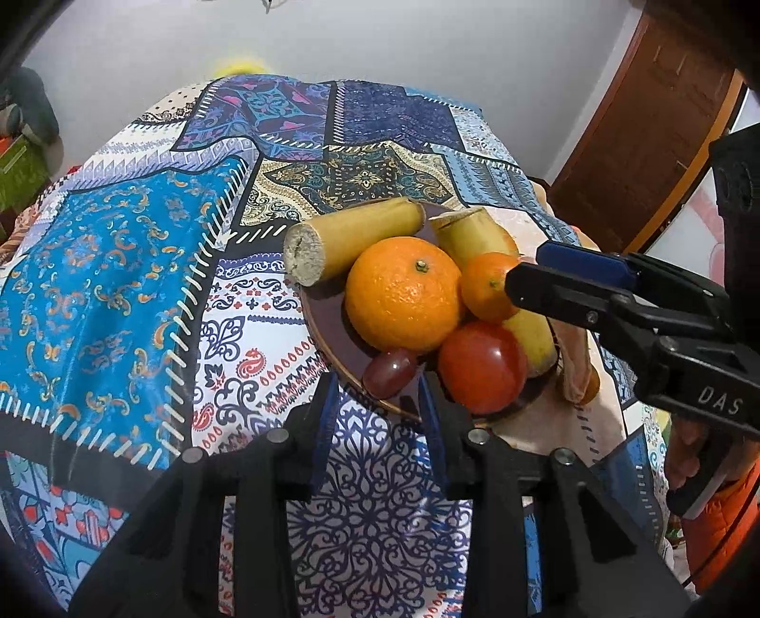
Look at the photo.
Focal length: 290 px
The small orange located at (x=487, y=285) stays where it is. Does the dark brown plate located at (x=328, y=328) need to be moved left or right to reach it?
a) right b) left
-> a) right
Would a finger opening of 1 centimetre be too small for the dark grape located at (x=390, y=373)?
a) No b) Yes
-> b) Yes
Tell me whether the dark brown plate located at (x=328, y=328) is left or right of the red tomato located at (x=482, y=366) in the image.
a) right b) left
-> b) left
In the wrist camera's frame, what's the left/right, up/down and forward/back translation from the dark grape located at (x=390, y=373) to the red tomato located at (x=482, y=366)?
a) left by 4.3 centimetres, then up by 0.3 centimetres, then back by 0.5 centimetres b) right by 4.3 centimetres, then up by 0.3 centimetres, then back by 0.5 centimetres
-> b) right by 4.3 centimetres, then up by 0.3 centimetres, then back by 0.5 centimetres
